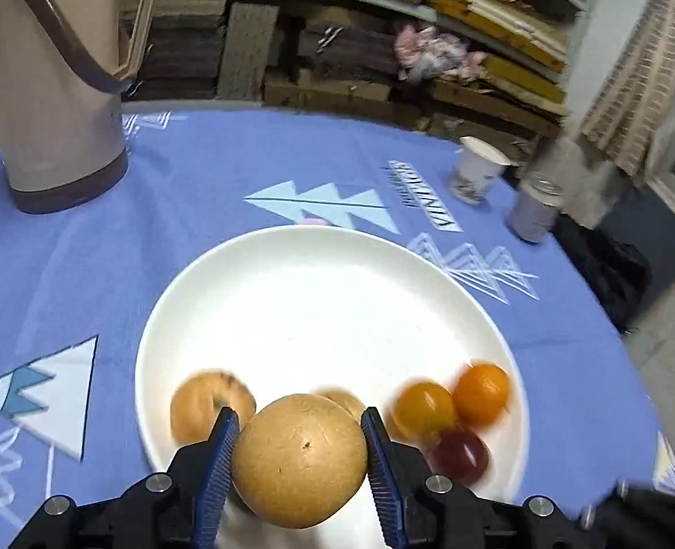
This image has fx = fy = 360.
| closer: the spot at pixel column 168, row 133 or the spot at pixel column 148, row 325 | spot at pixel column 148, row 325 |
| farther from lens, the spot at pixel column 407, row 220 or the spot at pixel column 427, row 544 | spot at pixel column 407, row 220 |
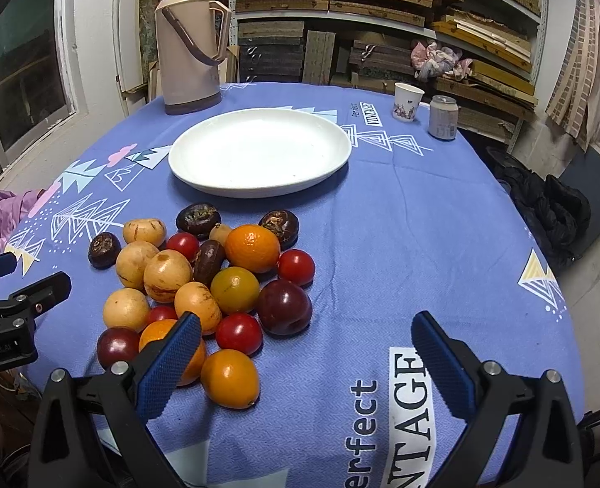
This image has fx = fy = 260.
| closer: the spot at pixel column 366, row 130 or the spot at pixel column 128, row 367 | spot at pixel column 128, row 367 |
| farther from lens, the spot at pixel column 418, row 66 or the spot at pixel column 455, row 250 | spot at pixel column 418, row 66 |
